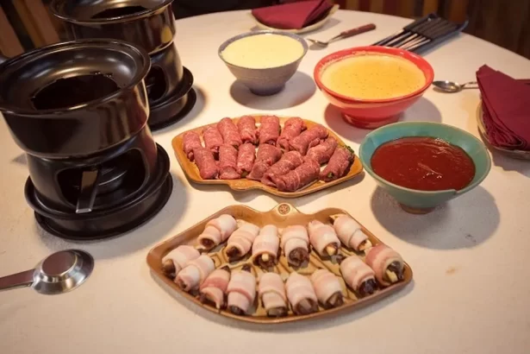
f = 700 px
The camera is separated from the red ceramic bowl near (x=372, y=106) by 90.2 cm.
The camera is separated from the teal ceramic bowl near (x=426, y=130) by 84.7 cm.
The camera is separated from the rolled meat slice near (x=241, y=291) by 72.5 cm.
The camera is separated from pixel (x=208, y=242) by 78.8 cm.
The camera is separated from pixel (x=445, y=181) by 78.8 cm.
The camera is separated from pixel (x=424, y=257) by 77.0 cm.
